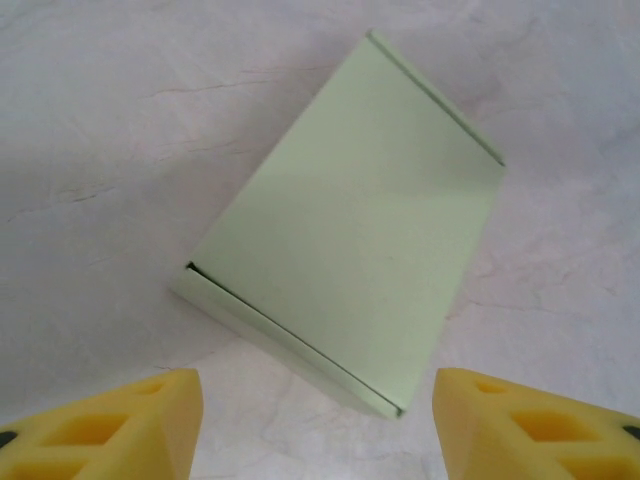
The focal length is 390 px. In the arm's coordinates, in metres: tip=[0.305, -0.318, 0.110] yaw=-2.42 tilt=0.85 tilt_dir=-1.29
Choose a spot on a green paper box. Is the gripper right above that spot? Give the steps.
Green paper box: at (334, 260)
Where the gripper would land: (227, 376)
Gap right in the picture ~ 0.030 m
Gap up in the picture ~ 0.044 m
Picture right, in the arm's axes = (cos(yaw), sin(yaw)) = (cos(-2.42), sin(-2.42)) = (-0.751, -0.661)
Picture up, in the arm's axes = (-sin(yaw), cos(yaw)) = (0.661, -0.751)
Move = gap right * picture right + gap up * picture up = 0.030 * (-0.751, -0.661) + 0.044 * (0.661, -0.751) = (0.007, -0.053) m
Target = tip + move = (0.305, -0.318) + (0.007, -0.053) = (0.312, -0.371) m
Distance to move = sqrt(0.007**2 + (-0.053)**2) = 0.053 m
Lined up (within 0.02 m)? 0.053 >= 0.02, so no
